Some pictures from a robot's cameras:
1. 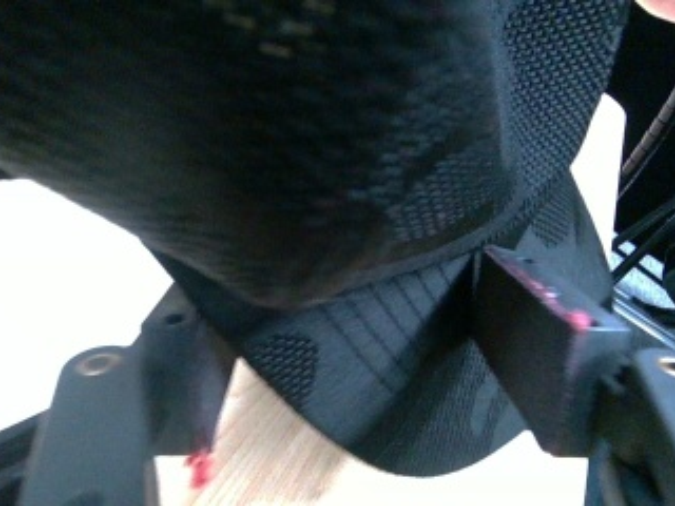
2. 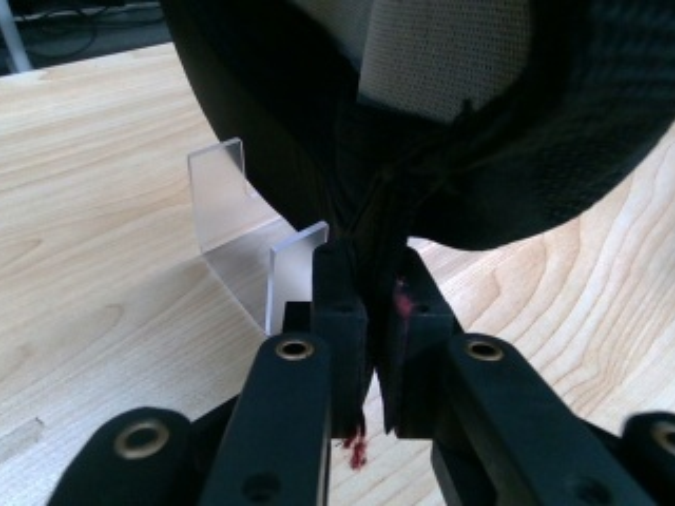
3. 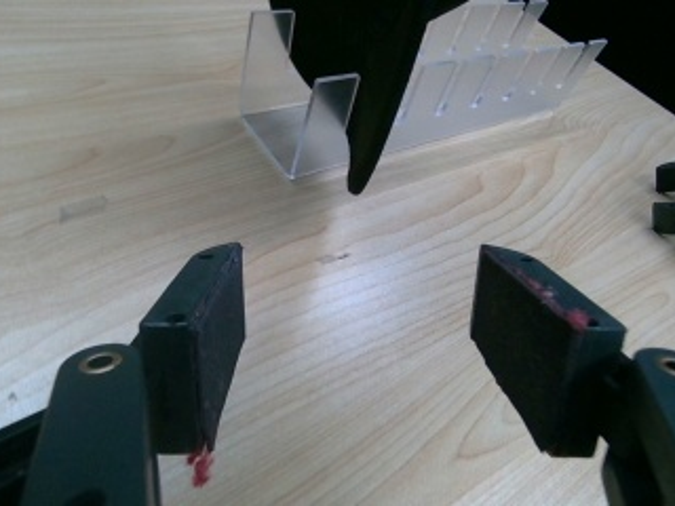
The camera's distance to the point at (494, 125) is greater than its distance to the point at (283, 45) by 10.8 cm.
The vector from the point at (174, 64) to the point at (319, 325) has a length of 21.6 cm.
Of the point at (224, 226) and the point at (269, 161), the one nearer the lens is the point at (224, 226).
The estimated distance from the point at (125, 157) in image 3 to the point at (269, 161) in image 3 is 8.0 cm.
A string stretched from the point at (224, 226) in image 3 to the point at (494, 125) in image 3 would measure 25.2 cm.
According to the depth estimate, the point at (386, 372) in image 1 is 11.1 cm from the camera.
